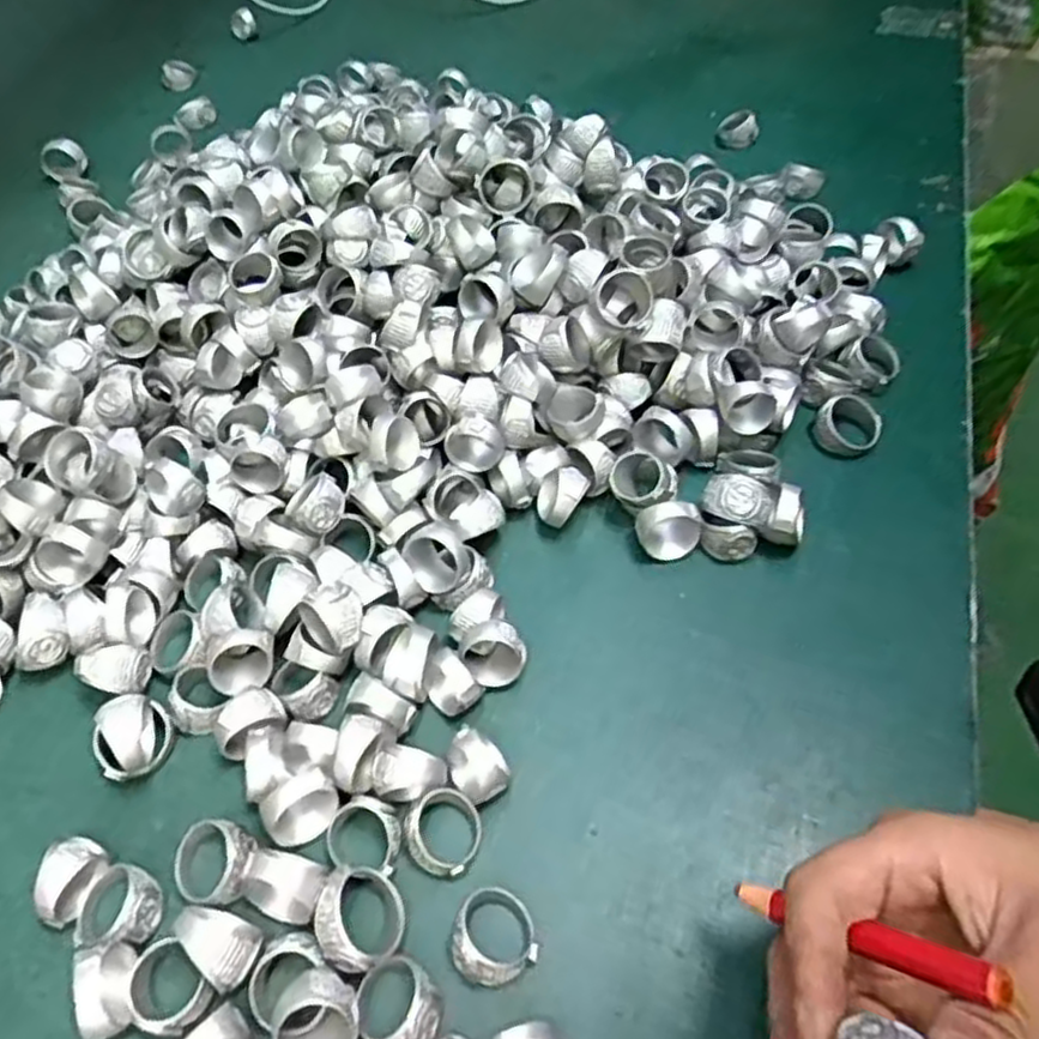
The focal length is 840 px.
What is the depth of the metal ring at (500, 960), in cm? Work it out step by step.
Edges: (494, 886), (494, 988)
Physical span ≈ 3.2 cm
Span in pixels = 988 − 886 = 102 px
Depth = focal length × physical span / span in pixels = 840 × 3.2 / 102 = 26.4 cm
